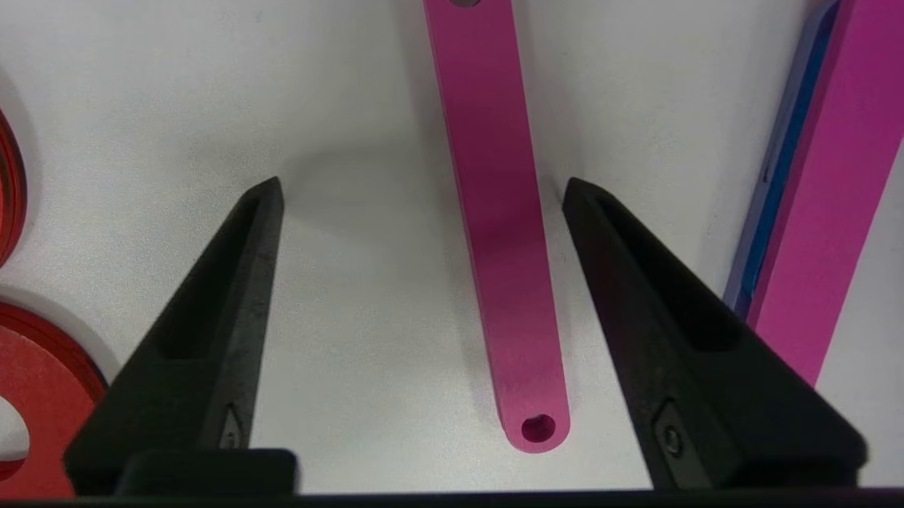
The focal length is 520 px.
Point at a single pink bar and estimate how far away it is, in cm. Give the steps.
Pixel: (496, 196)
Edge pixels: (461, 204), (538, 190)
Apparent size = sqrt((538 - 461)**2 + (204 - 190)**2) = 78 px
Real size ~ 1.8 cm
Distance = focal length * real size / apparent size = 520 * 1.8 / 78 = 12.0 cm
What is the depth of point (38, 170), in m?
0.124
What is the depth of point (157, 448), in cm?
6.4
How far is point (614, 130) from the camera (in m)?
0.122
